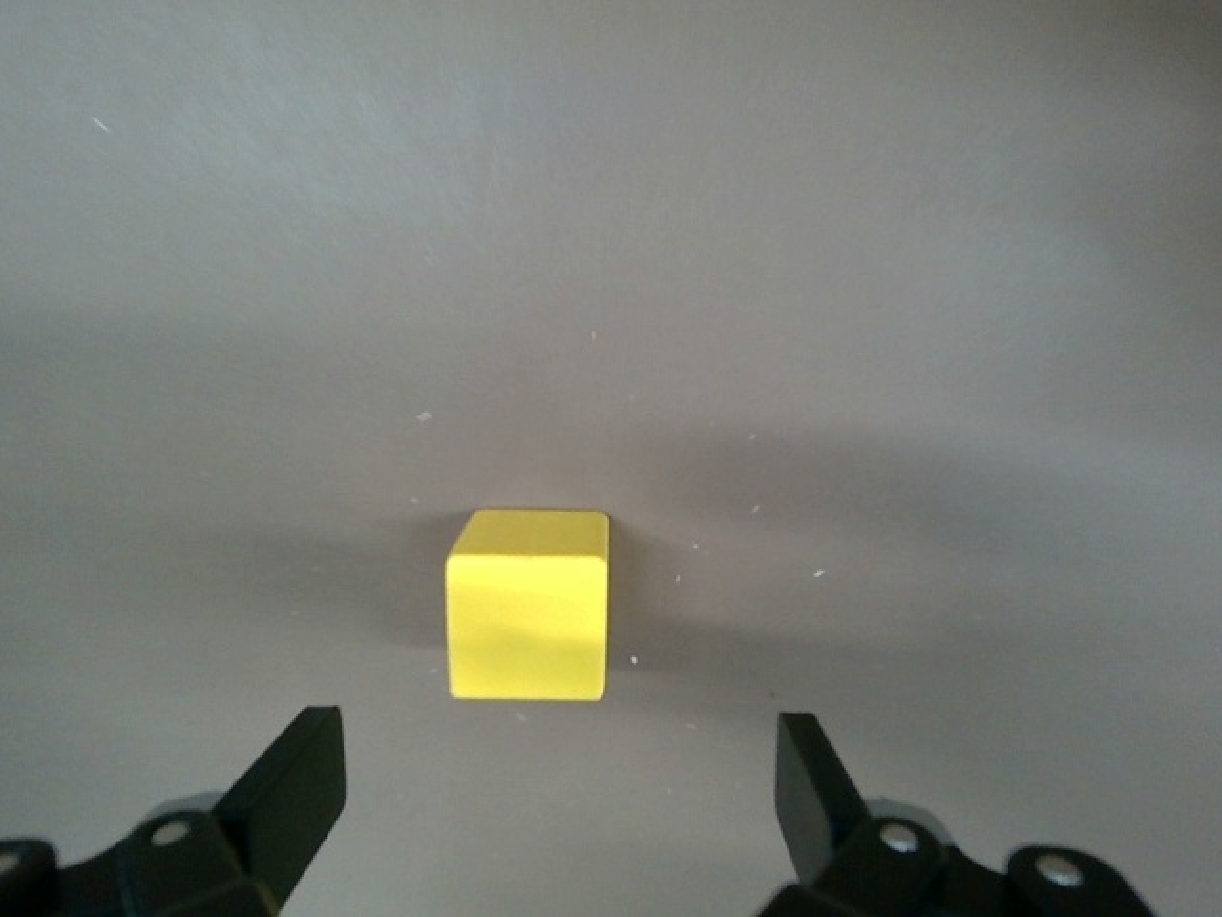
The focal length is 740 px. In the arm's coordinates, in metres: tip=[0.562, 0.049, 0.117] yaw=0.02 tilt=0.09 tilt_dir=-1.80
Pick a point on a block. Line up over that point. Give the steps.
Block: pixel (531, 606)
Going straight down, the gripper lands at: (584, 604)
Gap right in the picture ~ -0.017 m
Gap up in the picture ~ -0.001 m
Picture right, in the arm's axes = (cos(yaw), sin(yaw)) = (cos(0.02), sin(0.02)) = (1.000, 0.020)
Picture up, in the arm's axes = (-sin(yaw), cos(yaw)) = (-0.020, 1.000)
Move = gap right * picture right + gap up * picture up = -0.017 * (1.000, 0.020) + (-0.001) * (-0.020, 1.000) = (-0.017, -0.001) m
Target = tip + move = (0.562, 0.049) + (-0.017, -0.001) = (0.545, 0.048) m
Distance to move = sqrt((-0.017)**2 + (-0.001)**2) = 0.017 m
Lined up before moving (within 0.02 m)? 0.017 < 0.02, so yes
